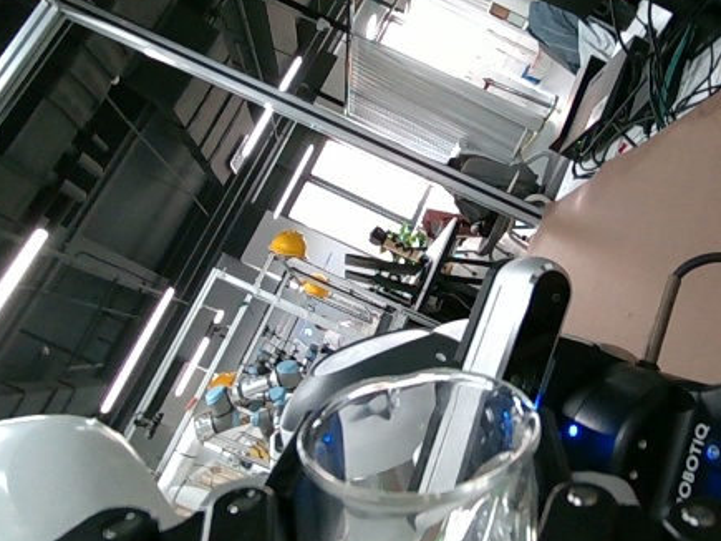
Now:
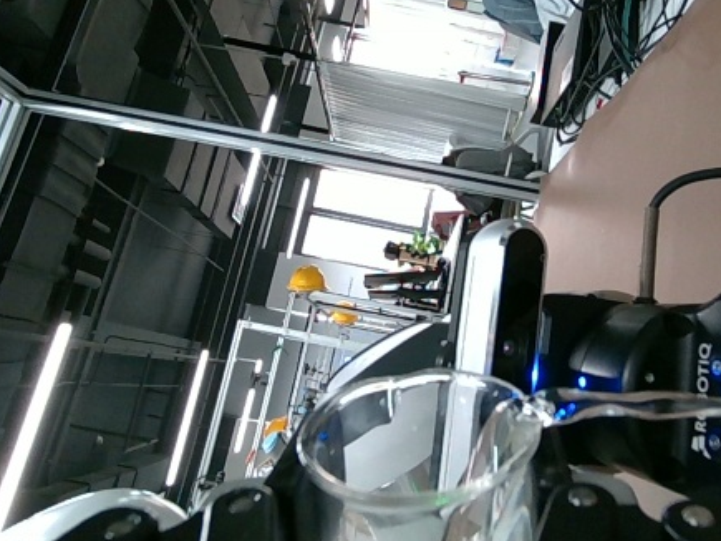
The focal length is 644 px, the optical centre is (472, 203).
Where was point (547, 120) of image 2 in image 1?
[567, 150]
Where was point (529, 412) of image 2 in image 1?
moved
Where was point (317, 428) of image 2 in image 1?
on the gripper
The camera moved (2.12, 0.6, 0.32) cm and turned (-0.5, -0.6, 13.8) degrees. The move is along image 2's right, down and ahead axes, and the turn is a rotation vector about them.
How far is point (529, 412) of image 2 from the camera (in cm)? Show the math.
Same point in image 1: it moved, so can't triangulate
Depth by eye ≈ 14.5 cm
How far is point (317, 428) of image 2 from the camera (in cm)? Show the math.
Same point in image 1: it moves with the camera, so can't triangulate
Depth by eye ≈ 14.4 cm
